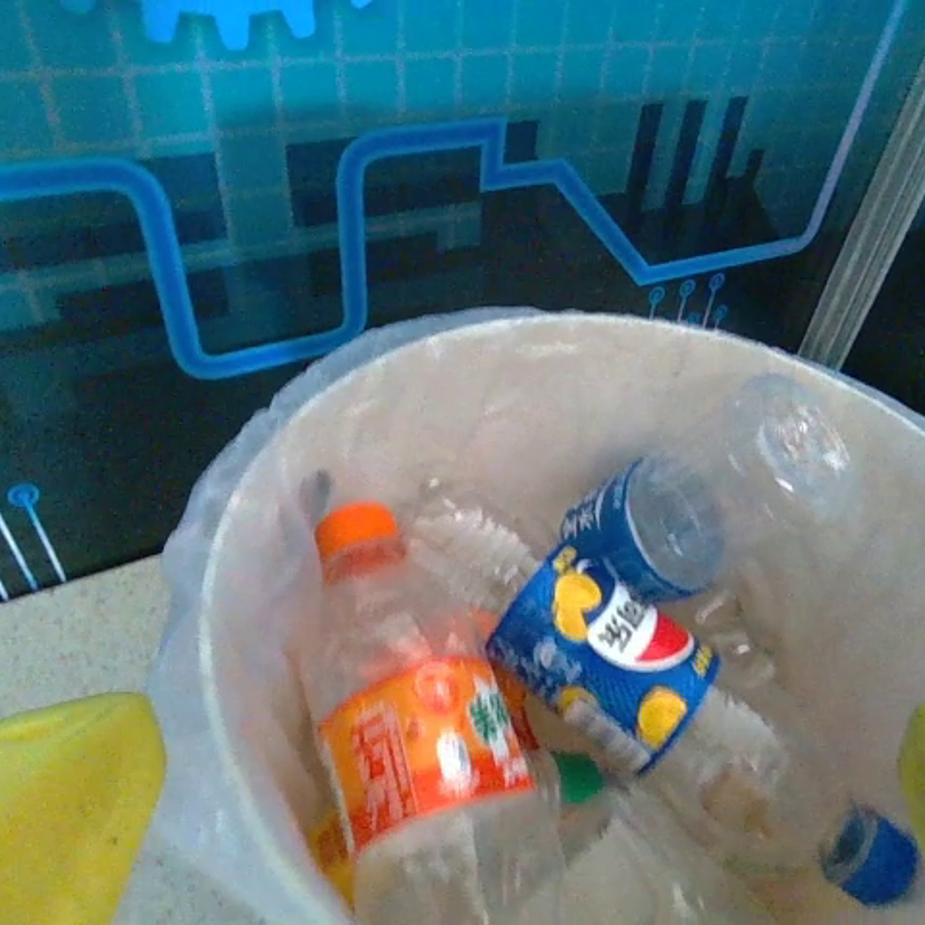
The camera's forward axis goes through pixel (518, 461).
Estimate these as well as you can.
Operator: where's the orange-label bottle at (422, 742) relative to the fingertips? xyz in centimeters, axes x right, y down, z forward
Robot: (-2.8, 4.5, 11.8)
